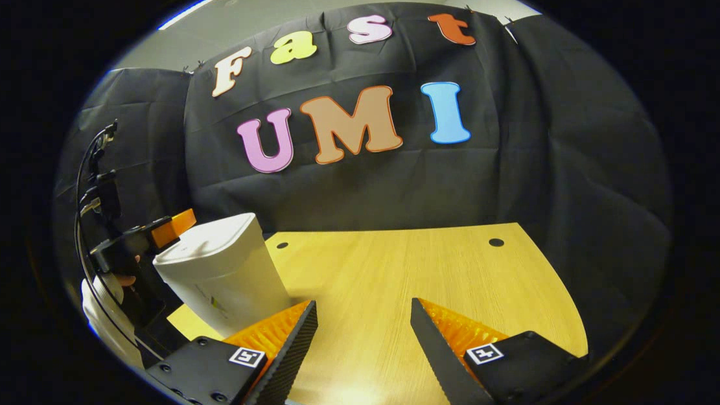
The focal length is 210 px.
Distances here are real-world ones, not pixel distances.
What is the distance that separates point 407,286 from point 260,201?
829 millimetres

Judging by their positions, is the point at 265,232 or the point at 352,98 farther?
the point at 265,232

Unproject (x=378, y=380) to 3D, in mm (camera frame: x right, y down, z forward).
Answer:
(34, 346, 243)

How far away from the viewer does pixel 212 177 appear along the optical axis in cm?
97.1

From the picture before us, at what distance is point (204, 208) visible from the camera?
41.42 inches

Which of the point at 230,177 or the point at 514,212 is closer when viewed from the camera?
the point at 514,212

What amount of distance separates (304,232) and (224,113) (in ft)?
2.762

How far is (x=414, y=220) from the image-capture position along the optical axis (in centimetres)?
88.6

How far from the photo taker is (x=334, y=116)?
0.811 m

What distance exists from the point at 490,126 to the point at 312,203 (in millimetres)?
869

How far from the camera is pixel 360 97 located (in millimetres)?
770

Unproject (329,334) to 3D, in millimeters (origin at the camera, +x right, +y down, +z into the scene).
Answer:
(-67, 323, 379)

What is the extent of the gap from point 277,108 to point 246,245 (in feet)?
2.551

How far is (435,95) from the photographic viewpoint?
722 mm

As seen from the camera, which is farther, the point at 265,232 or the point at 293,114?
the point at 265,232

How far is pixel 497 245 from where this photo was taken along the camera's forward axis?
1.948ft

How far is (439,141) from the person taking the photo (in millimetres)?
777

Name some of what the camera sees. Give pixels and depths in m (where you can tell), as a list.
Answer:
- bin (221,268): 0.254 m
- pale sleeve (102,304)
- black cloth wall (564,138)
